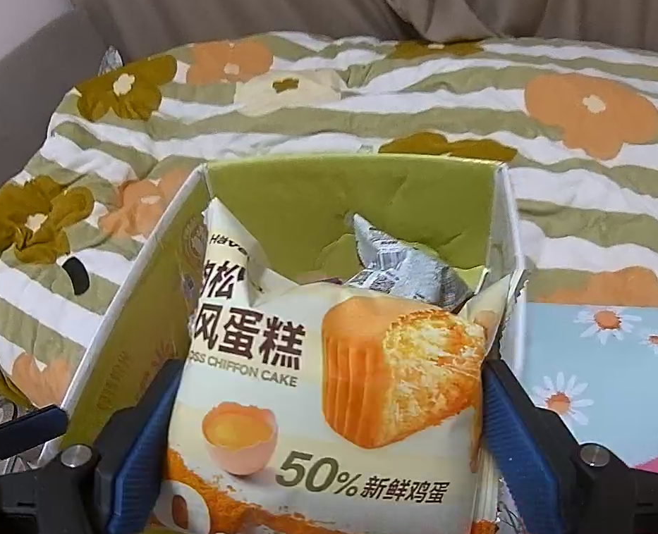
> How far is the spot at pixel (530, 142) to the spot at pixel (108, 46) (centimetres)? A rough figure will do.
140 centimetres.
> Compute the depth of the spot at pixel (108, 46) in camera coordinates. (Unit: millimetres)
1256 millimetres.
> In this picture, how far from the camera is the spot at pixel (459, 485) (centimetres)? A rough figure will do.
9 centimetres.
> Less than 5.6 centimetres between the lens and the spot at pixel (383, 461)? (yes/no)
No.
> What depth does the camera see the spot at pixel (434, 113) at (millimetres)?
805 millimetres.
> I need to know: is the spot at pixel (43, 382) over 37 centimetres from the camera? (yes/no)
Yes.
